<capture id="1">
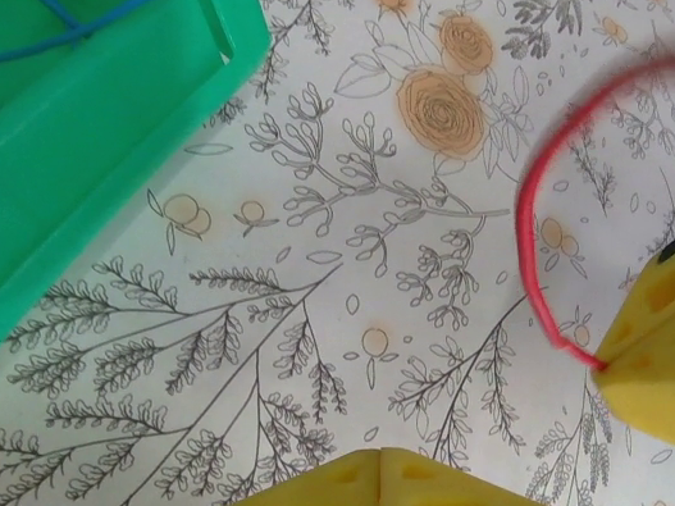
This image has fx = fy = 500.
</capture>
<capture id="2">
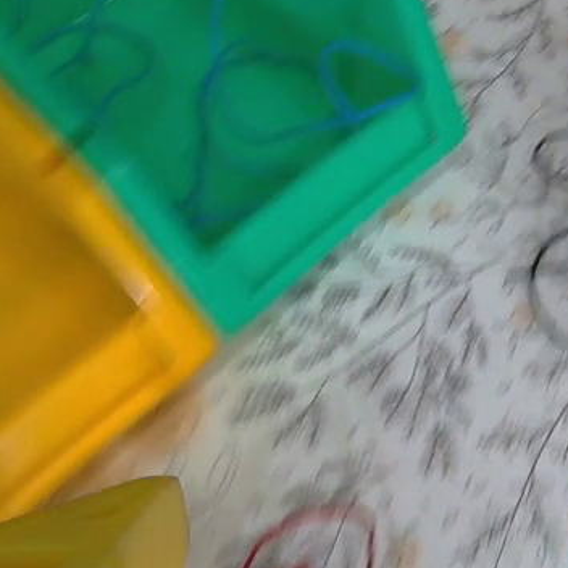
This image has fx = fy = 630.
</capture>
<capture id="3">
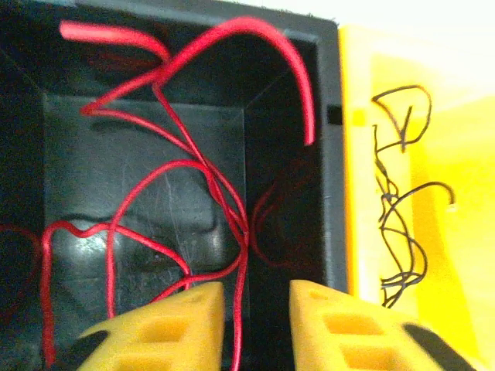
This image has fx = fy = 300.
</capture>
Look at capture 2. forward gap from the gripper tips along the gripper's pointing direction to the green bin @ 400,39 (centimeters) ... 16.2
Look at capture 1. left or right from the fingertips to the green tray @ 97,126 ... left
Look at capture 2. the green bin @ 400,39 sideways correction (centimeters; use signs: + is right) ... 1.0
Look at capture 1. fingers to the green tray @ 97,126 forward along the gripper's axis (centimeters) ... 3.4
